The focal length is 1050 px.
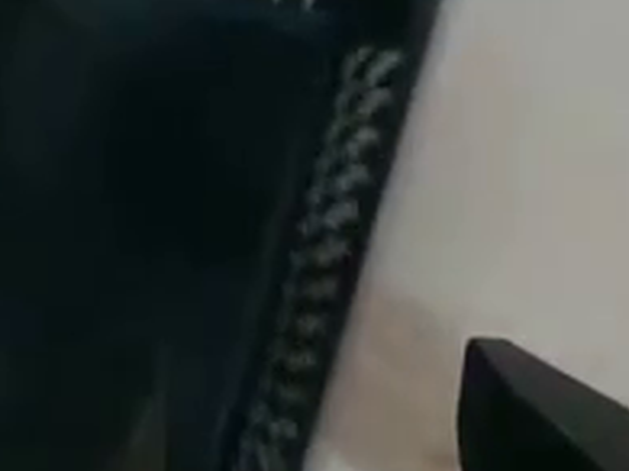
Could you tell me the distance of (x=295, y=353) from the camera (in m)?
0.199

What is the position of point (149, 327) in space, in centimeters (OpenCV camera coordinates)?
(-3.9, 2.1, 24.0)

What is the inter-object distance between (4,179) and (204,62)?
53mm

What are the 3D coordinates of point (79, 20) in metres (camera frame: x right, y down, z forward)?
(-0.053, -0.048, 0.226)

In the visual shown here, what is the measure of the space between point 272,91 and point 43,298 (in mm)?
71

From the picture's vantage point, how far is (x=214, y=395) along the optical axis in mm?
243

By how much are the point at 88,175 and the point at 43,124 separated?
0.015m

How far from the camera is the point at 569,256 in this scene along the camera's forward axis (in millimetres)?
239

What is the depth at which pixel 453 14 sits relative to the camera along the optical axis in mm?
229

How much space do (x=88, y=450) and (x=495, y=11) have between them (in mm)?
173

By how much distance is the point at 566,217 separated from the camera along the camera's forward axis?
0.780 feet

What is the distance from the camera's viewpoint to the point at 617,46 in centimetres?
23.1

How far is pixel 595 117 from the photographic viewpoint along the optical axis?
23.4 centimetres

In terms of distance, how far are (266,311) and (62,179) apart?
5.5 centimetres

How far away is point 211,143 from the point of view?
23.2cm

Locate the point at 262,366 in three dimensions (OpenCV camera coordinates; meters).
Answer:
(-0.012, 0.029, 0.234)

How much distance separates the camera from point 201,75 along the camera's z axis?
22.9cm
